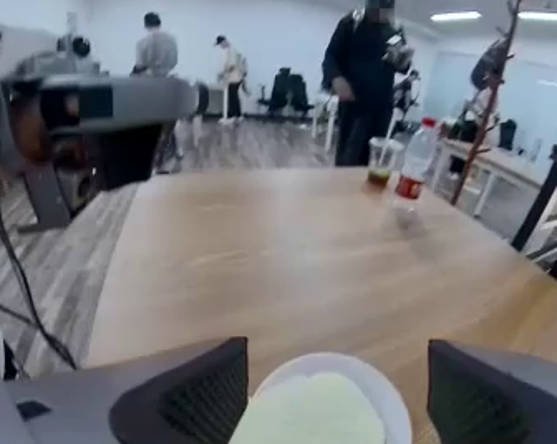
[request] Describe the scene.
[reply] A light wooden table stands in a bright room with a grey wood-look floor. A clear bottle with a red cap and a cup are toward its far end, while a white plate holding something pale green sits between two dark gripper jaws. Several people are standing in the background.
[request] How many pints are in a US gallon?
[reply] 8 pints
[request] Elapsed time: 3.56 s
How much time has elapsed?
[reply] The elapsed time is 3.56 s.
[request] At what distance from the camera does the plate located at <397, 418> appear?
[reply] roughly 0.19 m
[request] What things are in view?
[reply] Table, bottle, cup, white plate, gripper jaws, people, chairs
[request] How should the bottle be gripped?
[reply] Hold it gently around the middle and keep it upright so the thin plastic isn't crushed.
